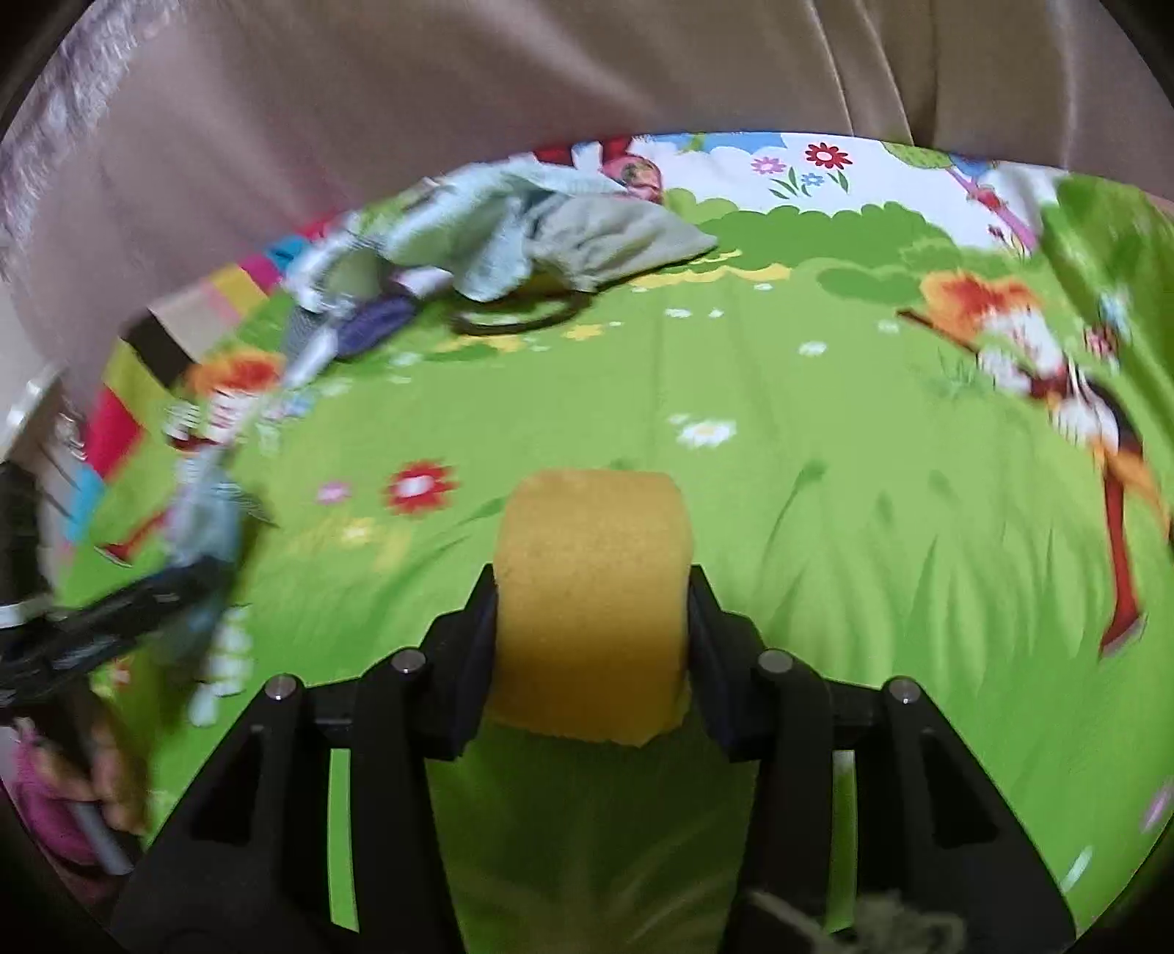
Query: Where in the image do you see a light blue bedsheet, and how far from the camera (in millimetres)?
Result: Light blue bedsheet not found.
